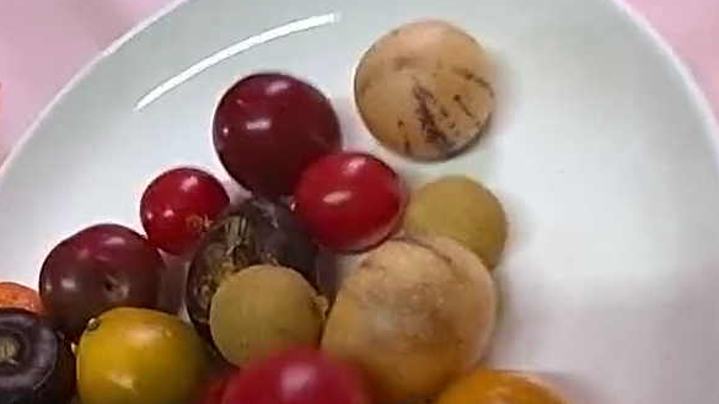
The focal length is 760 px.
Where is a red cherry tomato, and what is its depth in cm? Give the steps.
Position in the image: (345, 198)
Endpoints: (309, 231), (391, 168)
Size in the image = sqrt((391 - 309)^2 + (231 - 168)^2) = 103 px
Actual size ≈ 2.9 cm
Distance = focal length * actual size / size in the image = 760 * 2.9 / 103 = 21.4 cm
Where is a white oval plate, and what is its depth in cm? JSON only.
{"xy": [605, 160], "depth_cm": 20.0}
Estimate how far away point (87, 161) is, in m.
0.283
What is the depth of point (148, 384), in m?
0.192
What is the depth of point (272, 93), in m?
0.224
